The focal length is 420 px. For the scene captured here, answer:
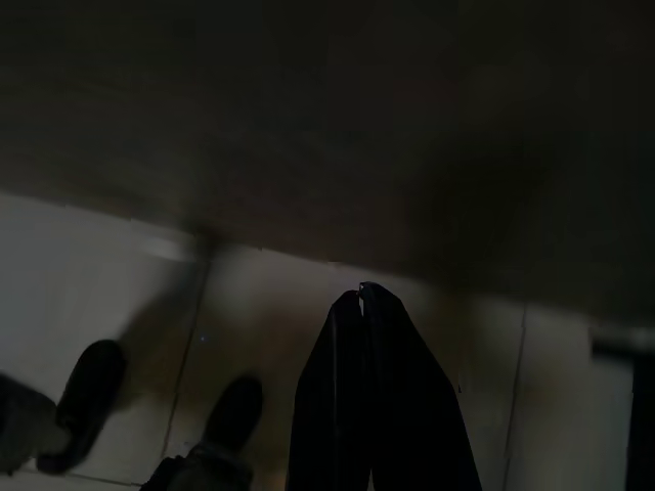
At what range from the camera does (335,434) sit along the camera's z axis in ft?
0.231

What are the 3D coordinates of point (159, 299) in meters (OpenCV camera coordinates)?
(-0.256, 0.097, 0.627)

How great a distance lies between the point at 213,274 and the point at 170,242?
0.081 m

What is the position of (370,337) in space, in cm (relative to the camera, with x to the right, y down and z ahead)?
(0.9, 2.0, 8.3)

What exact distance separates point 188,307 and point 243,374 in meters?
0.133

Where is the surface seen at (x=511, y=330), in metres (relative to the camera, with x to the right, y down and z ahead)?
(0.314, 0.163, 0.704)

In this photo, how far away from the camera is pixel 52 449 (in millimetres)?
532

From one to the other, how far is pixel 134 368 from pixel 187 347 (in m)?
0.082

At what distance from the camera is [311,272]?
66.0 cm

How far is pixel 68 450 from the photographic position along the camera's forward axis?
571 mm

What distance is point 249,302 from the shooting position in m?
0.645

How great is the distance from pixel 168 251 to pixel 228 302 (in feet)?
0.397

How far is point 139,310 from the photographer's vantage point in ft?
2.040

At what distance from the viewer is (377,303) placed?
0.299ft

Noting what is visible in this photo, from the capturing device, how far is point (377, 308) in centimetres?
8.9

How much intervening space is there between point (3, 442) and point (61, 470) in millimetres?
219

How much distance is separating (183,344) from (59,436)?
18.6 centimetres

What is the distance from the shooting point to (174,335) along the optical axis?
62.6 centimetres
